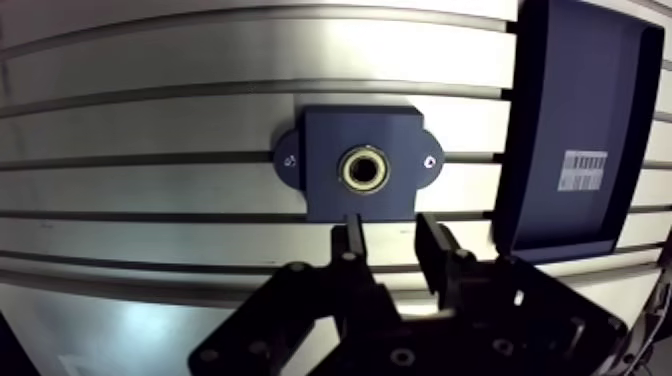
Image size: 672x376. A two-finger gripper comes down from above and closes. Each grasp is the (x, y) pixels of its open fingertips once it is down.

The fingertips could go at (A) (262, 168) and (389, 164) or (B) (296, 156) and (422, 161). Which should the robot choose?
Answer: B

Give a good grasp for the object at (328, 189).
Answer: [[295, 161], [424, 157]]

